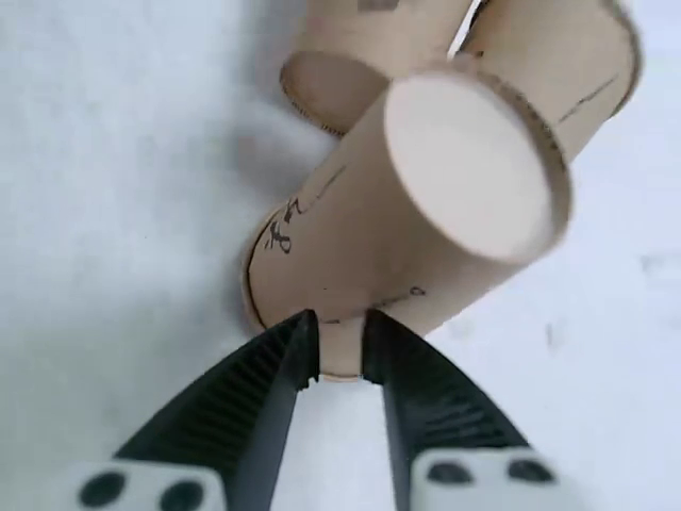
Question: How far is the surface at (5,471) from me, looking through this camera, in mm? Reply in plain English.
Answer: Roughly 138 millimeters.

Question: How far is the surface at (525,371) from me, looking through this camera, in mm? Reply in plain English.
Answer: Roughly 202 millimeters.

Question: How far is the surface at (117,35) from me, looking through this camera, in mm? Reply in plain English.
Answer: Roughly 182 millimeters.

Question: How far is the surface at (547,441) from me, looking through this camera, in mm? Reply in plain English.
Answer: Roughly 196 millimeters.

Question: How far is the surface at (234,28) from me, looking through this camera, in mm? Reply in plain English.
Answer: Roughly 200 millimeters.

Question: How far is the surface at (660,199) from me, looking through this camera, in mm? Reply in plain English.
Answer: Roughly 258 millimeters.

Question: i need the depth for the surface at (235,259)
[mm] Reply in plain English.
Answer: 175 millimeters, roughly.

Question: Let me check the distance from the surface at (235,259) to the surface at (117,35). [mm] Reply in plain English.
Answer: Straight line: 97 millimeters.

